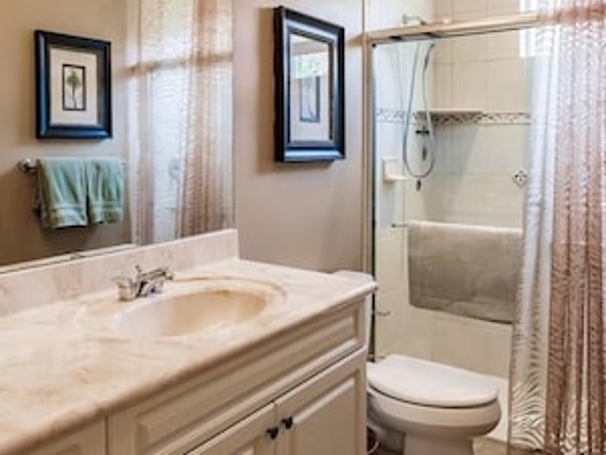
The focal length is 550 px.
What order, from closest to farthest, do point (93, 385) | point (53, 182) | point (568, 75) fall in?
point (93, 385) < point (53, 182) < point (568, 75)

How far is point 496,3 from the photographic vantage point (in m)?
2.98

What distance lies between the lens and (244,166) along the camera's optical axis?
195cm

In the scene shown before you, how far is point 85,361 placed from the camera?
1044 millimetres

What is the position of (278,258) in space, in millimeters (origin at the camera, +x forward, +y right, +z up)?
(2154, -96, -108)

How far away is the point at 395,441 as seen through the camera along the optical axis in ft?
7.61

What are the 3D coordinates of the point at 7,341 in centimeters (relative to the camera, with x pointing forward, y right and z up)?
(113, -60, -22)

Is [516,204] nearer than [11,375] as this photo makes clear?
No

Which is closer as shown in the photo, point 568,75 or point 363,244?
point 568,75

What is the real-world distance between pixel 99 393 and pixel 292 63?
4.92ft

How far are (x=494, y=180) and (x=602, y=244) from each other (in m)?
0.90

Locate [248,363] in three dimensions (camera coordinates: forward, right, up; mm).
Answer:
(1223, -118, -281)

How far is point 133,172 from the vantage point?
5.18 ft

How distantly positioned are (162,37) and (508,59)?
1872 millimetres

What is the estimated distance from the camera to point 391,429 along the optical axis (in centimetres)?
222

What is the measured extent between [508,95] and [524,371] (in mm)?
1329

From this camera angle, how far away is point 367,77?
2609 mm

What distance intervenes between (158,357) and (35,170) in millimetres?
608

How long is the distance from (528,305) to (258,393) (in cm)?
139

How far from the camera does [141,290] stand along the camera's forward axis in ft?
4.82

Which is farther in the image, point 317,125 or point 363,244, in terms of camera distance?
point 363,244

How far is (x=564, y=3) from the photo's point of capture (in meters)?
2.00

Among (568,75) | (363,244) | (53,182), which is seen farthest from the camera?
(363,244)
